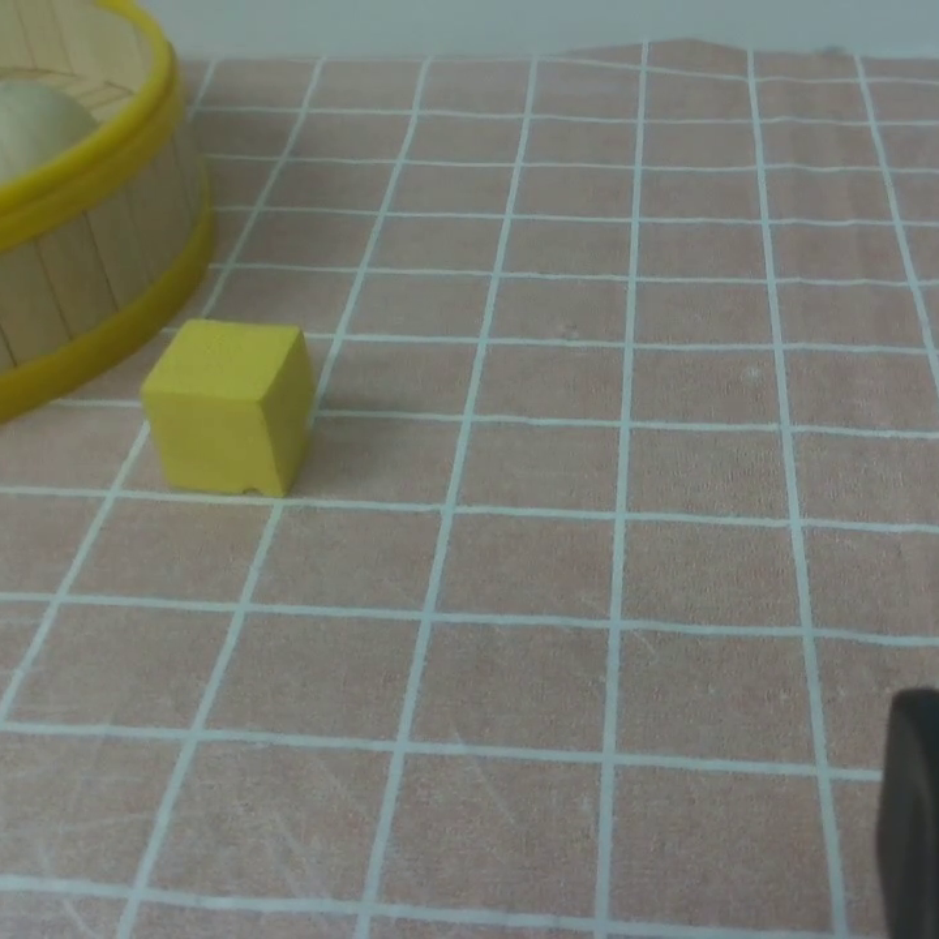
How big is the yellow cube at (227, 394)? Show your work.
Real span ≈ 4.8 cm
Edge pixels: (220, 492), (233, 324)
Apparent span = sqrt((233 - 220)^2 + (492 - 324)^2) = 169 px
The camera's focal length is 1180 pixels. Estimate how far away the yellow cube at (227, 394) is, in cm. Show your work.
Depth = focal length * real span / apparent span = 1180 * 4.8 / 169 = 33.5 cm
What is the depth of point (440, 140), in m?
0.491
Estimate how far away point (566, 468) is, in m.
0.341
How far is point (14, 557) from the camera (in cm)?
32.4
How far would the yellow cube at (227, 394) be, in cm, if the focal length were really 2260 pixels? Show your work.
Depth = focal length * real span / apparent span = 2260 * 4.8 / 169 = 64.2 cm
